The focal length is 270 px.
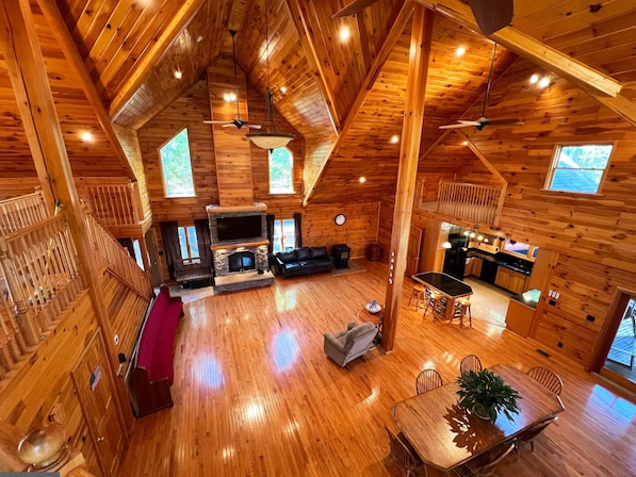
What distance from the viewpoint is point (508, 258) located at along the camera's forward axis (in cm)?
820

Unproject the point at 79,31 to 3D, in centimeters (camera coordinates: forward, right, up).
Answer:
(358, -315, 273)

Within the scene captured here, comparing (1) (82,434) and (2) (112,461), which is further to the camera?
(2) (112,461)

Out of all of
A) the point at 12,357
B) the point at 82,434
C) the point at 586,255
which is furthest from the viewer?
the point at 586,255

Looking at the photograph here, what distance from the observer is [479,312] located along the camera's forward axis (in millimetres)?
6917

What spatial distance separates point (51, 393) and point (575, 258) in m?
7.77

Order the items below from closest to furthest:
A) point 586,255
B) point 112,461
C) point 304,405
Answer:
point 112,461 < point 304,405 < point 586,255

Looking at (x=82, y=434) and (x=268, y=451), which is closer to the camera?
(x=82, y=434)

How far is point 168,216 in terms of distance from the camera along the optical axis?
7932 mm

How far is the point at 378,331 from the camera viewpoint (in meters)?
5.60

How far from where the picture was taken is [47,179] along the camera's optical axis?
9.00 ft

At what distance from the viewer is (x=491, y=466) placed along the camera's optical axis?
295 cm

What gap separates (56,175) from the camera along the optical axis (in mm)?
2759

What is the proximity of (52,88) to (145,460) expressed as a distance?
5493 mm

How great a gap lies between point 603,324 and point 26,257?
8074mm

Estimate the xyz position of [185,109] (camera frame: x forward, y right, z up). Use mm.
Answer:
(7408, -3633, 3542)

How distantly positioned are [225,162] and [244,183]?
0.77 m

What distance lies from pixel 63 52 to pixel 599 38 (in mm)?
6576

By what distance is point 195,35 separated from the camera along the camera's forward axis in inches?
187

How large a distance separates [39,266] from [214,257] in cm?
556

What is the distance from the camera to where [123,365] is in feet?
12.7

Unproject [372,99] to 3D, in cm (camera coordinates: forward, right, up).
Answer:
(556, 112, 285)

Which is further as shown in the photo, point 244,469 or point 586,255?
point 586,255
